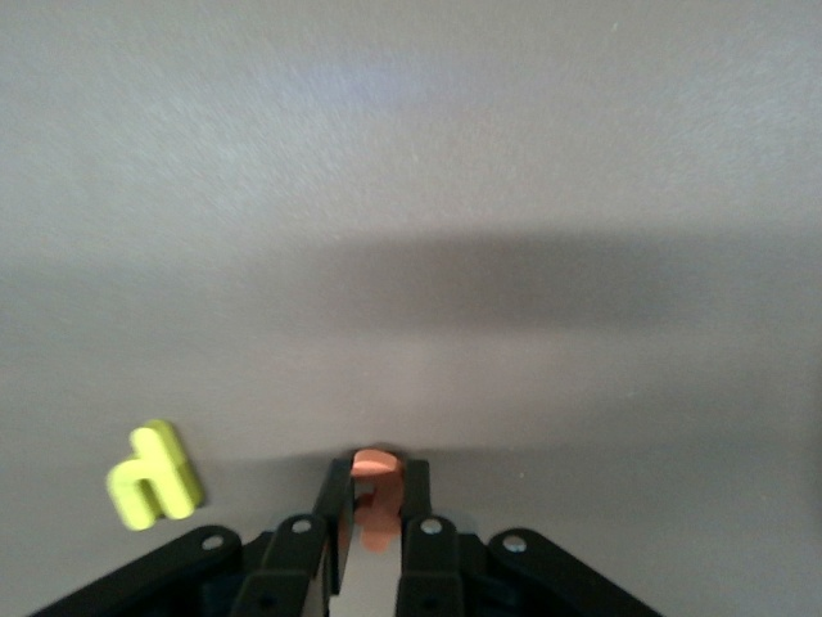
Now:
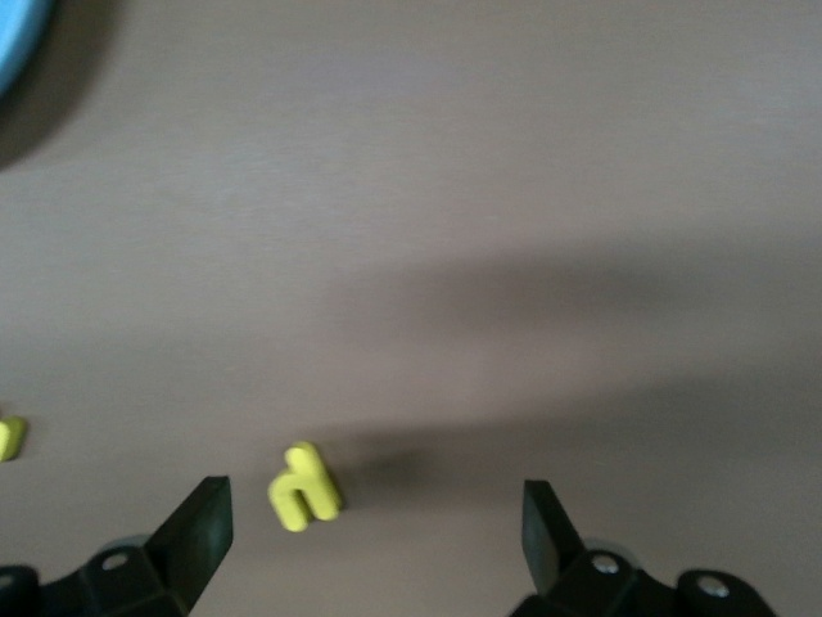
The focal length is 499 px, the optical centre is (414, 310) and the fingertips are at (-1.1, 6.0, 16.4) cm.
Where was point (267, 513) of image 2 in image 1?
[106, 505]
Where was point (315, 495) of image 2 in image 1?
[167, 487]
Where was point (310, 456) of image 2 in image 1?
[165, 440]
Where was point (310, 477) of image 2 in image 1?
[162, 464]
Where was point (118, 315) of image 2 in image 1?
out of view
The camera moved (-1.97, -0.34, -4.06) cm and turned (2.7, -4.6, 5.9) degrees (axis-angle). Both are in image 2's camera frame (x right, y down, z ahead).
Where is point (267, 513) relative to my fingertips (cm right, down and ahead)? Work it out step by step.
In image 1: (106, 505)
Lens distortion: small
Corrected for the turn = (106, 505) rotated by (-2.7, 4.6, -5.9) degrees = (175, 552)
Disparity in x = 175 - 267 = -92 px
Pixels from centre = 175 - 414 = -239 px
Depth = (focal length * move right - pixels from centre * move ahead) / disparity = (499 * (-1.97) - (-239) * (-4.06)) / (-92) = (-983.03 - 970.34) / (-92) = -1953.37 / (-92) = 21.2 cm
Right of the camera = (x - centre x) * depth / focal length = (267 - 414) * 21.2 / 499 = -6.2 cm
Down from the camera = (y - centre y) * depth / focal length = (513 - 310) * 21.2 / 499 = 8.6 cm
Offset = (right, down, depth) - fingertips = (-6.2, 8.6, 21.2) - (-1.1, 6.0, 16.4) = (-5.1, 2.6, 4.8) cm
Would the fingertips close on that exact spot? no
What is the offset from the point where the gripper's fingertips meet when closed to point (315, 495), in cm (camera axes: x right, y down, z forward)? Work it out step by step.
In image 1: (167, 487)
Lens distortion: small
Corrected for the turn = (167, 487) rotated by (-2.7, 4.6, -5.9) degrees = (231, 530)
Disparity in x = 231 - 315 = -84 px
Pixels from centre = 231 - 414 = -183 px
Depth = (focal length * move right - pixels from centre * move ahead) / disparity = (499 * (-1.97) - (-183) * (-4.06)) / (-84) = (-983.03 - 742.98) / (-84) = -1726.01 / (-84) = 20.5 cm
Right of the camera = (x - centre x) * depth / focal length = (315 - 414) * 20.5 / 499 = -4.1 cm
Down from the camera = (y - centre y) * depth / focal length = (495 - 310) * 20.5 / 499 = 7.6 cm
Offset = (right, down, depth) - fingertips = (-4.1, 7.6, 20.5) - (-1.1, 6.0, 16.4) = (-3.0, 1.6, 4.1) cm
Would the fingertips close on that exact spot? no
